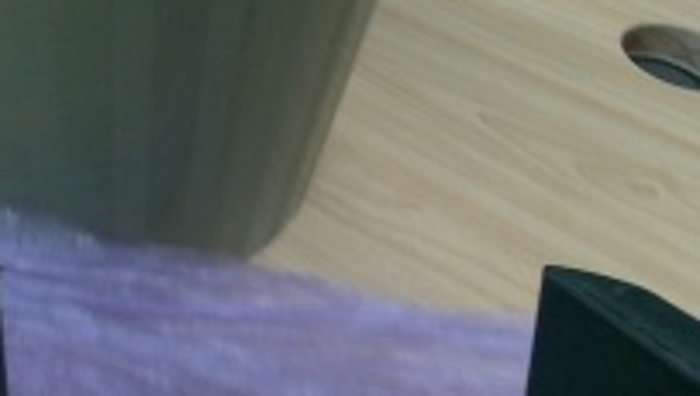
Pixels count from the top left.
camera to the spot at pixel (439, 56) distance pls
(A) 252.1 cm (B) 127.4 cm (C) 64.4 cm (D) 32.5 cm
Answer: D
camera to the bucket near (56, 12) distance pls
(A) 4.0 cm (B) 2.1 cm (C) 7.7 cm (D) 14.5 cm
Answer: D
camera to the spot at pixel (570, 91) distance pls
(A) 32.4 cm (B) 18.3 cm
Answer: A
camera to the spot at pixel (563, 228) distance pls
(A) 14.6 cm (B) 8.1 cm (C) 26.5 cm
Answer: C
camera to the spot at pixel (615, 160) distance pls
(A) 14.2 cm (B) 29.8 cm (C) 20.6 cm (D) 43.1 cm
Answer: B
